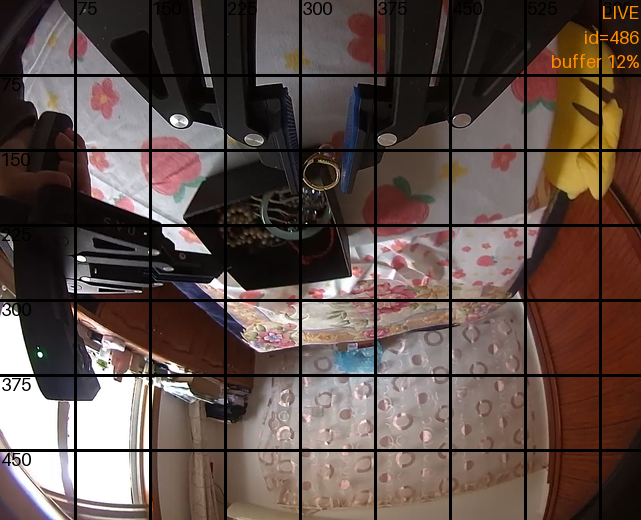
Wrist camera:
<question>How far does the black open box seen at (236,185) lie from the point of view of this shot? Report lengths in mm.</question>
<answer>Approximately 192 mm.</answer>
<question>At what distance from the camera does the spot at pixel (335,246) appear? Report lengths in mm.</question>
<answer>About 277 mm from the camera.</answer>
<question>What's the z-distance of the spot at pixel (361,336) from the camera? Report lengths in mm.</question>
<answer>1261 mm from the camera.</answer>
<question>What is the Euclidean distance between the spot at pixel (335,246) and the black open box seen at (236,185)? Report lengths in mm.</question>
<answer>Roughly 131 mm in a straight line.</answer>
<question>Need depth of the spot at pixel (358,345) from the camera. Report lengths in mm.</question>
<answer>Somewhere near 1734 mm.</answer>
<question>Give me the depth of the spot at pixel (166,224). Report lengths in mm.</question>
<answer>273 mm, roughly.</answer>
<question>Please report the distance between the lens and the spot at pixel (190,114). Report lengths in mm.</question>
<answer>Roughly 58 mm from the viewpoint.</answer>
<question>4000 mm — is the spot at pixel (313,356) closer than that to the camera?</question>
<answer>yep</answer>
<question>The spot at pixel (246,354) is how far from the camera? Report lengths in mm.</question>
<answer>Its depth is about 2016 mm.</answer>
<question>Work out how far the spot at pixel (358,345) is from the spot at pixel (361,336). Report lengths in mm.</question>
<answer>I'd say 540 mm.</answer>
